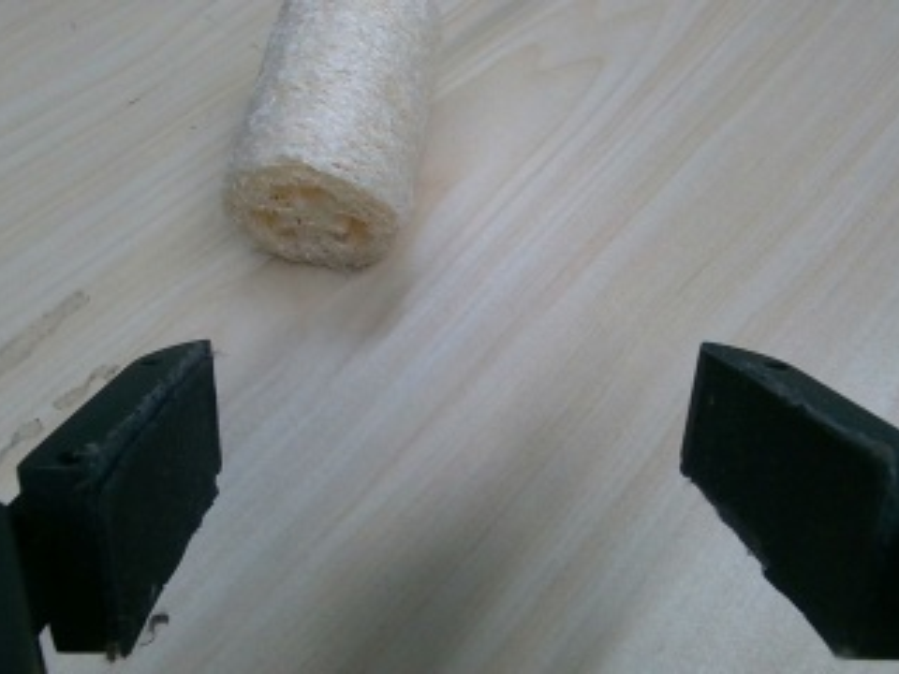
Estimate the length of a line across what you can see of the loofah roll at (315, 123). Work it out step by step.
Actual size ≈ 4.5 cm
Edges: (248, 112), (423, 141)
Size in pixels = √((423 − 248)² + (141 − 112)²) = 177 px
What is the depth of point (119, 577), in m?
0.066
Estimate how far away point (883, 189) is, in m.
0.186
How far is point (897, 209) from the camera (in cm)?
18.3
